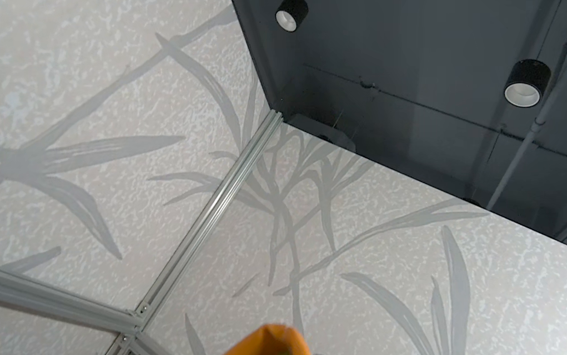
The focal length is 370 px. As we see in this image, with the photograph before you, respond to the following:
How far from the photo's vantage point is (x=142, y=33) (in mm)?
575

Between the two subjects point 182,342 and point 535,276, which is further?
point 182,342

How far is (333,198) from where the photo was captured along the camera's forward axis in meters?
0.866

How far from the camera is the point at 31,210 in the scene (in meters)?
0.540

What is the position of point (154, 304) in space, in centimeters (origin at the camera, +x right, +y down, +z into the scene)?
(-27.6, 25.3, 81.5)

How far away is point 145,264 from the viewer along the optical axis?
78.9 cm

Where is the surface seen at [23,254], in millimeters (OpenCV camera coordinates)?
(-376, 103, 554)

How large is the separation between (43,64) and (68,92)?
49 mm

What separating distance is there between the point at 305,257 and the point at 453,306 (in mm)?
305

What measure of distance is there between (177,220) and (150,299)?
0.165m

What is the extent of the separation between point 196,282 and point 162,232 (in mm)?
133

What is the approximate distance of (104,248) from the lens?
681 mm

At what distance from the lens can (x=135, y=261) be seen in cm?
76.0

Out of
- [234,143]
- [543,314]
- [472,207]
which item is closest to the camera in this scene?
[543,314]

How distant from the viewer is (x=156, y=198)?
0.747m

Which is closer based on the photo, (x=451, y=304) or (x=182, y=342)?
(x=451, y=304)

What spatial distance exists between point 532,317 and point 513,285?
0.057 meters

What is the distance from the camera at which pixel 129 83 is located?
59.0 cm

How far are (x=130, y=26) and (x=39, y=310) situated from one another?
41.2cm

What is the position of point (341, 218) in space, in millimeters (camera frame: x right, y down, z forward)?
(130, 86, 840)

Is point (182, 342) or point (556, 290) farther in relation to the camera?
point (182, 342)

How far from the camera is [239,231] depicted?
87.9 cm

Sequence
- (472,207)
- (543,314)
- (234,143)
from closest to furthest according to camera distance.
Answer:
(543,314)
(472,207)
(234,143)
